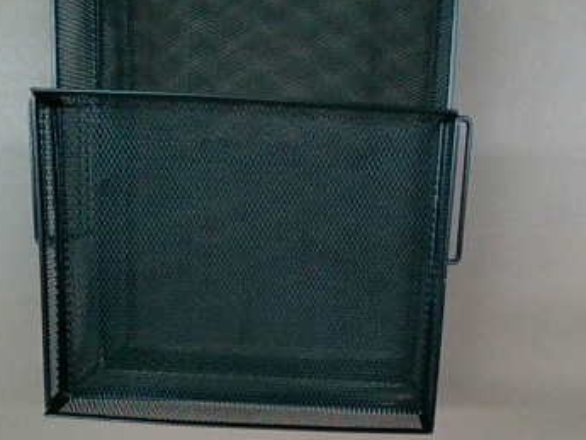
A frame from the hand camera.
How far is the surface at (551,180) from me, looking through this camera, in centimeters?
52.8 cm

distance camera the surface at (479,377)
(in centimeters)
54.3 cm

The surface at (325,310) from the surface at (483,160), distance, in centimeters?
17.7 cm

How far is it from the surface at (270,133) over to the surface at (479,377), in centimeters?
26.9 cm

